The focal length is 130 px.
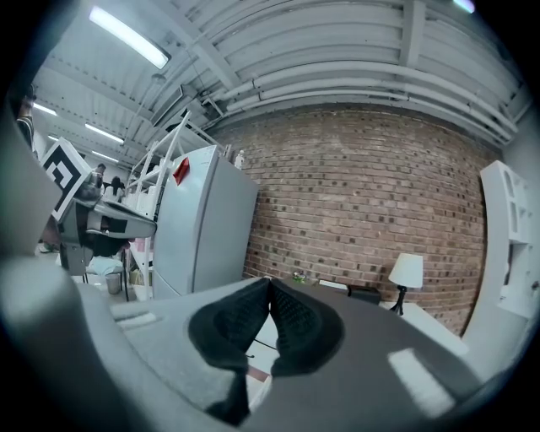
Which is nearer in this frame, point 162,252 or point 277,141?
point 162,252

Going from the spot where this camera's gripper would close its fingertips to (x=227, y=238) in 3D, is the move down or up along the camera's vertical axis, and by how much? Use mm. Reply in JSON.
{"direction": "down", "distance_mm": 98}

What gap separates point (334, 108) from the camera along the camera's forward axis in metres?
1.03

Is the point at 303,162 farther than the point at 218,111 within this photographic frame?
No

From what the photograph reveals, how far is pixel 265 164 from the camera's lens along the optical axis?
123.5 cm

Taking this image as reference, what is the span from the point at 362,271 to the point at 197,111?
107.91 inches

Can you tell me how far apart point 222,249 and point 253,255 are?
378 mm

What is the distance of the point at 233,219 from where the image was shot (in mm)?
866

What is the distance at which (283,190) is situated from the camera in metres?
1.11

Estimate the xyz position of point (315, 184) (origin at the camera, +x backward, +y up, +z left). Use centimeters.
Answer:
(-99.8, 26.0, -36.6)

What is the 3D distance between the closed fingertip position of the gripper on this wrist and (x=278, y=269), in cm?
97.6

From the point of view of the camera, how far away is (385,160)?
789 millimetres

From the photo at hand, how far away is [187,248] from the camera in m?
0.57

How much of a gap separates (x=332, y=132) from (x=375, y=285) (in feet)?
4.35

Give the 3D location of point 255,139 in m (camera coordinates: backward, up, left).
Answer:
(-1.366, 0.899, 0.188)

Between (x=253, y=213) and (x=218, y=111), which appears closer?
(x=253, y=213)

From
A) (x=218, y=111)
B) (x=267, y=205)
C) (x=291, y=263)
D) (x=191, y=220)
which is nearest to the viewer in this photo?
(x=191, y=220)

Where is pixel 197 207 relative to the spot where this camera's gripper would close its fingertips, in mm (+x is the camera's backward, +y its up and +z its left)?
(-485, 98, 367)

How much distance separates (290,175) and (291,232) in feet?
1.66

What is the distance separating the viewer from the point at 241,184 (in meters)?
0.90

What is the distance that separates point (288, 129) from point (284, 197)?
0.77 meters

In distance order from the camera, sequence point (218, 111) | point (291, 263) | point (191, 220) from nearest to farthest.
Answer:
1. point (191, 220)
2. point (291, 263)
3. point (218, 111)

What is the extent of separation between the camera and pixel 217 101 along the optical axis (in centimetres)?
131.2

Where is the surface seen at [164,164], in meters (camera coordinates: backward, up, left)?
(-0.809, 0.417, 0.851)

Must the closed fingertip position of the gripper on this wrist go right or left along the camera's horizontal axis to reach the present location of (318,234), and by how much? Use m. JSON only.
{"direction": "right", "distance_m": 0.364}

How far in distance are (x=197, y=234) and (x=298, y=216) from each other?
2.391 ft

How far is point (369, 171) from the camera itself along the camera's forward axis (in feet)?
2.75
